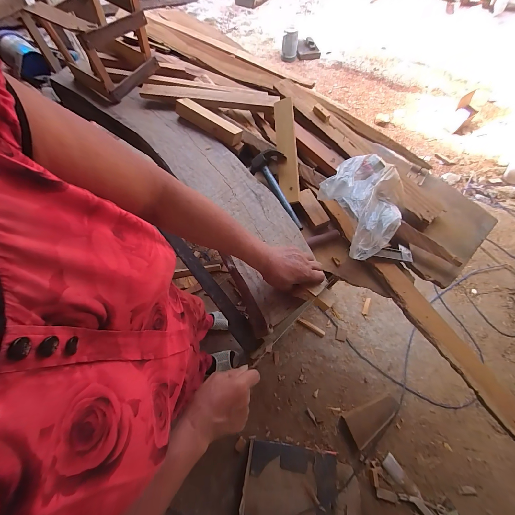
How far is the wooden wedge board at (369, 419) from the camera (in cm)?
99.2
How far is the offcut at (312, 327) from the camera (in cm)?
113.9
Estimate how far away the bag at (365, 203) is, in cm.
53.7
